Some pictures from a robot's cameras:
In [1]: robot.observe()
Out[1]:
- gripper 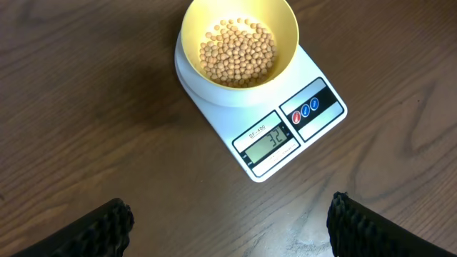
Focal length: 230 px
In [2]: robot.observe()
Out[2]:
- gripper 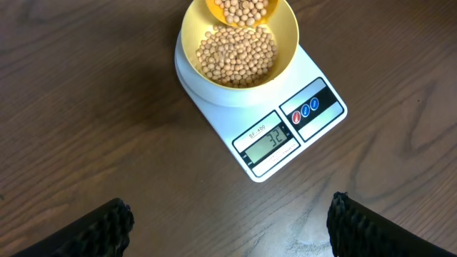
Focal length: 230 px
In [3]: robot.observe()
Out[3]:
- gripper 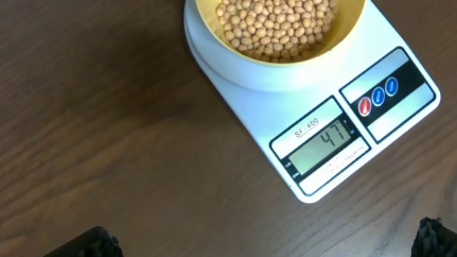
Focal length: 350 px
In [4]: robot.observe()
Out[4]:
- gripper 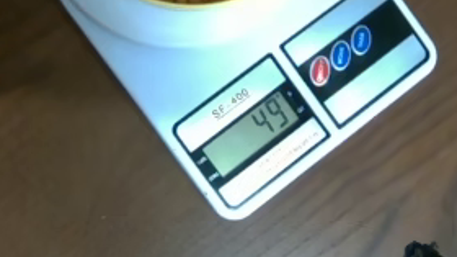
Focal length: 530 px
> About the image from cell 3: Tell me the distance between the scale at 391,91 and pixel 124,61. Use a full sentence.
Measured point to point, the scale at 391,91 and pixel 124,61 are 23.6 cm apart.
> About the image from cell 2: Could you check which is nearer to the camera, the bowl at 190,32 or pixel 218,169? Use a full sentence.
Weighing the bowl at 190,32 against pixel 218,169 for camera distance, the nearer is the bowl at 190,32.
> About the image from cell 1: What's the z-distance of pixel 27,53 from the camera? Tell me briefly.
Pixel 27,53 is at a depth of 31.6 cm.
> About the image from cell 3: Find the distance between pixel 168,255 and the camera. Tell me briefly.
The camera depth at pixel 168,255 is 29.5 cm.
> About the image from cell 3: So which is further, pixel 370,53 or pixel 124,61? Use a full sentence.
Of the pair pixel 370,53 and pixel 124,61, the one farther out is pixel 124,61.
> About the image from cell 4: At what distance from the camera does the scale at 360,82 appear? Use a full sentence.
The scale at 360,82 has a depth from the camera of 29.7 cm.
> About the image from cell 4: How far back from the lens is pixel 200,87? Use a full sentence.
The distance from the camera to pixel 200,87 comes out to 28.0 cm.
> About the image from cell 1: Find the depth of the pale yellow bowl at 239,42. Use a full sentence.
Looking through the camera, the pale yellow bowl at 239,42 is about 27.3 cm away.
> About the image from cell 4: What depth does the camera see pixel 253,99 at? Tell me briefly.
The image puts pixel 253,99 at a depth of 28.5 cm.
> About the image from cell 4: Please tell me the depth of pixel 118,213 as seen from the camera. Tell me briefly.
The camera depth at pixel 118,213 is 29.2 cm.
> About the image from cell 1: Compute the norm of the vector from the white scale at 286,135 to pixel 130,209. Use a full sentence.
A straight line from the white scale at 286,135 to pixel 130,209 would be 21.1 cm long.
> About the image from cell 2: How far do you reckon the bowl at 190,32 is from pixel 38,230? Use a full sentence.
The straight-line distance between the bowl at 190,32 and pixel 38,230 is 30.0 cm.
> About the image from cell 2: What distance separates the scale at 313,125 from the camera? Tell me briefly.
The depth of the scale at 313,125 is 28.8 cm.
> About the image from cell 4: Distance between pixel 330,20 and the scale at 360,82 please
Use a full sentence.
Measured in 3D, the distance from pixel 330,20 to the scale at 360,82 is 3.7 cm.
